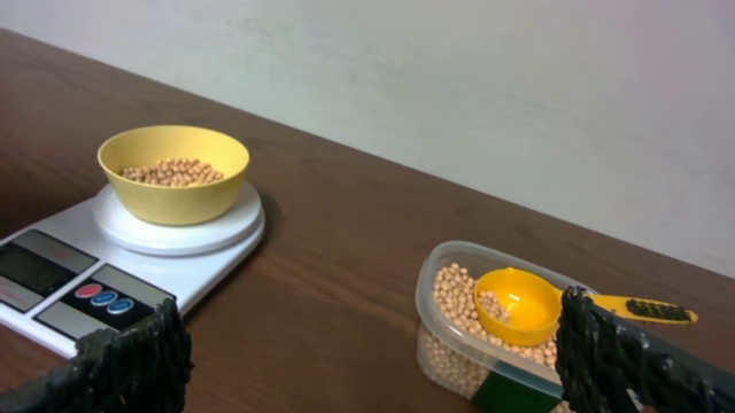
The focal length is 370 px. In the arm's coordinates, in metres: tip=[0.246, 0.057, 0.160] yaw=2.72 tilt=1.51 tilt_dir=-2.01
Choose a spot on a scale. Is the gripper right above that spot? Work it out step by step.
Scale: pixel (69, 286)
Going straight down, the gripper lands: below the picture
Offset right in the picture: about -0.183 m
Offset up in the picture: about 0.135 m
Picture right, in the arm's axes = (cos(yaw), sin(yaw)) = (cos(2.72), sin(2.72)) = (-0.912, 0.409)
Picture up, in the arm's axes = (-sin(yaw), cos(yaw)) = (-0.409, -0.912)
Move = offset right * picture right + offset up * picture up = -0.183 * (-0.912, 0.409) + 0.135 * (-0.409, -0.912) = (0.112, -0.198) m
Goal = tip + move = (0.246, 0.057) + (0.112, -0.198) = (0.358, -0.141) m
Length of the move = sqrt(0.112^2 + (-0.198)^2) = 0.227 m
Lined up (within 0.02 m)? 0.227 >= 0.02, so no
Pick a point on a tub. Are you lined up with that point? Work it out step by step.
Tub: pixel (442, 343)
Going straight down, the gripper lands: below the picture
Offset right in the picture: about 0.080 m
Offset up in the picture: about 0.113 m
Picture right, in the arm's axes = (cos(yaw), sin(yaw)) = (cos(2.72), sin(2.72)) = (-0.912, 0.409)
Picture up, in the arm's axes = (-sin(yaw), cos(yaw)) = (-0.409, -0.912)
Move = offset right * picture right + offset up * picture up = 0.080 * (-0.912, 0.409) + 0.113 * (-0.409, -0.912) = (-0.119, -0.070) m
Goal = tip + move = (0.246, 0.057) + (-0.119, -0.070) = (0.127, -0.013) m
Length of the move = sqrt((-0.119)^2 + (-0.070)^2) = 0.138 m
Lined up (within 0.02 m)? 0.138 >= 0.02, so no
